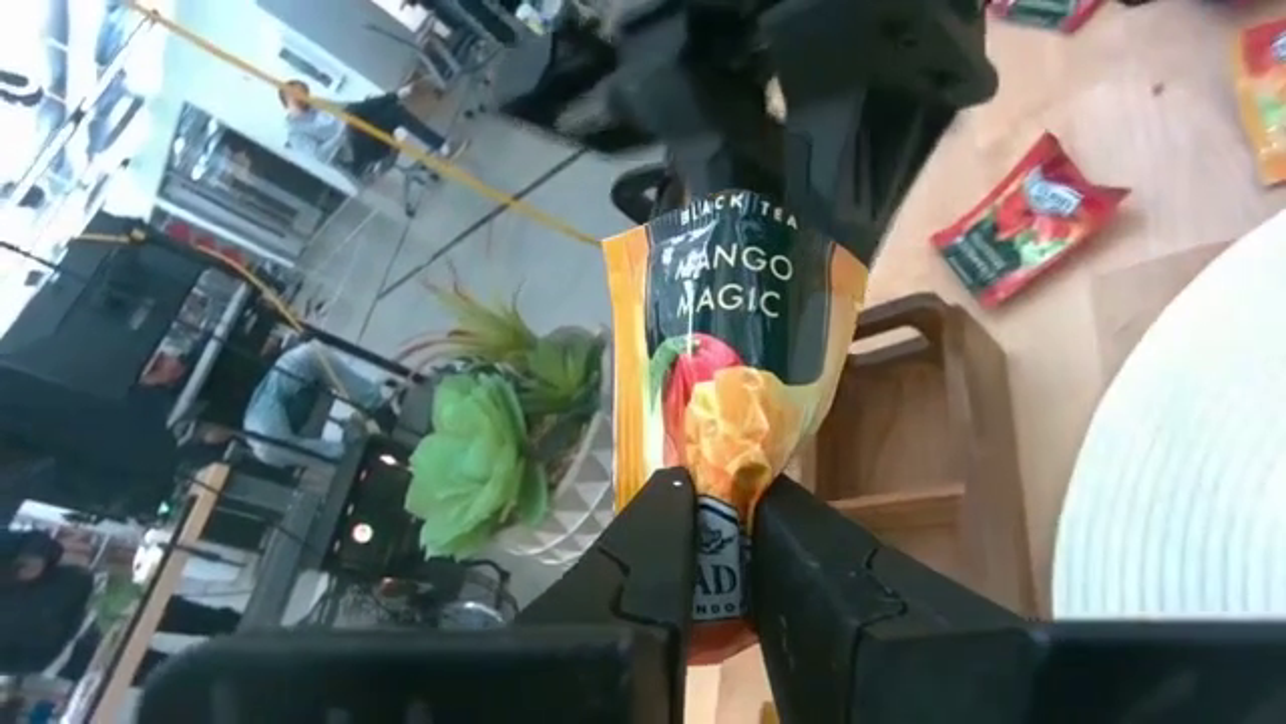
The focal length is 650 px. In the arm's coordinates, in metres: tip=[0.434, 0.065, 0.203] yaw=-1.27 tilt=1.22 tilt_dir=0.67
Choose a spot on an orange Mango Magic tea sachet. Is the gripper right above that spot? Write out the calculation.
Orange Mango Magic tea sachet: pixel (738, 290)
Going straight down, the gripper lands at: (708, 481)
Error right in the picture ≈ 0.022 m
Error up in the picture ≈ 0.015 m
Picture right, in the arm's axes = (cos(yaw), sin(yaw)) = (cos(-1.27), sin(-1.27)) = (0.296, -0.955)
Picture up, in the arm's axes = (-sin(yaw), cos(yaw)) = (0.955, 0.296)
Move = error right × picture right + error up × picture up = 0.022 × (0.296, -0.955) + 0.015 × (0.955, 0.296) = (0.021, -0.017) m
New position = tip + move = (0.434, 0.065) + (0.021, -0.017) = (0.455, 0.048) m
Distance to move = √(0.021² + (-0.017)²) = 0.027 m
Lined up (within 0.02 m)? 0.027 ≥ 0.02, so no
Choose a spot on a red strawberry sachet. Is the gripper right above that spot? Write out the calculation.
Red strawberry sachet: pixel (1041, 212)
Going straight down, the gripper lands at: (708, 481)
Error right in the picture ≈ 0.063 m
Error up in the picture ≈ 0.199 m
Picture right, in the arm's axes = (cos(yaw), sin(yaw)) = (cos(-1.27), sin(-1.27)) = (0.296, -0.955)
Picture up, in the arm's axes = (-sin(yaw), cos(yaw)) = (0.955, 0.296)
Move = error right × picture right + error up × picture up = 0.063 × (0.296, -0.955) + 0.199 × (0.955, 0.296) = (0.209, -0.001) m
New position = tip + move = (0.434, 0.065) + (0.209, -0.001) = (0.643, 0.064) m
Distance to move = √(0.209² + (-0.001)²) = 0.209 m
Lined up (within 0.02 m)? 0.209 ≥ 0.02, so no
